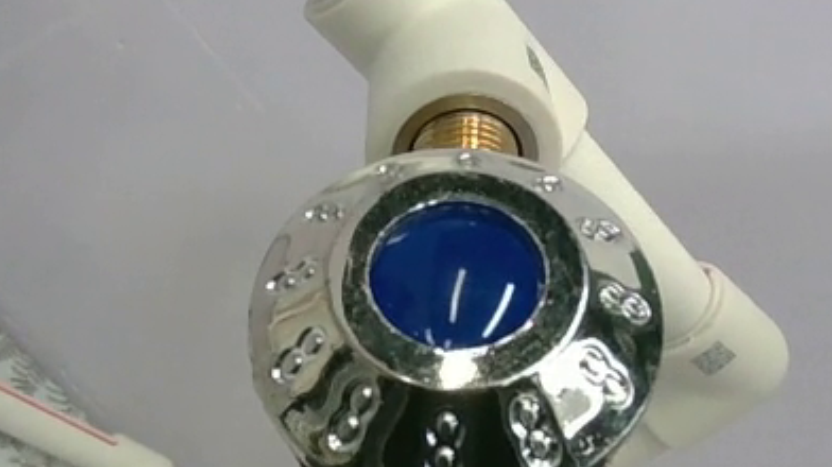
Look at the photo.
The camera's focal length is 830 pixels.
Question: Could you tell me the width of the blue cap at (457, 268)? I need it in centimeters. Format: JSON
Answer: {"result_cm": 1.8}

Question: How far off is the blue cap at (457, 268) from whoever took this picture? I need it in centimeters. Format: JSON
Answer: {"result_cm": 8.5}

